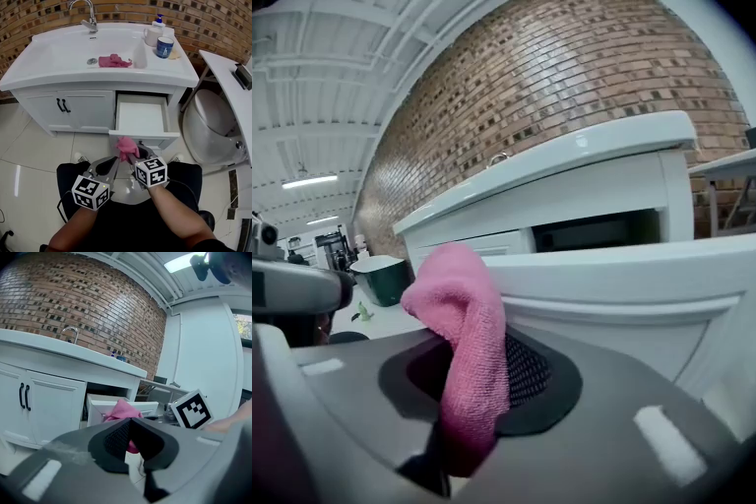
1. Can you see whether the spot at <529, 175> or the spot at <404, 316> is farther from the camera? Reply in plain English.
The more distant is the spot at <404, 316>.
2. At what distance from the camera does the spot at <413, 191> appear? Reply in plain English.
It's 1.29 meters away.
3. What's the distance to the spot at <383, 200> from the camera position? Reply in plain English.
Roughly 1.81 meters.
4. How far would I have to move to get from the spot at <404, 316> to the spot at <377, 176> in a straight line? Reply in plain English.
Just about 2.29 meters.
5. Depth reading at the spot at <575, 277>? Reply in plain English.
0.09 meters.
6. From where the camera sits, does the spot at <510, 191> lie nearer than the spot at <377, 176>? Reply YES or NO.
YES
